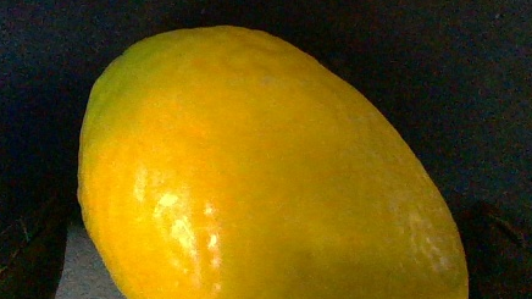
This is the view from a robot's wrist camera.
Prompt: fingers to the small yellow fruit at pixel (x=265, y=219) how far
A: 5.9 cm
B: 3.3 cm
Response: B: 3.3 cm

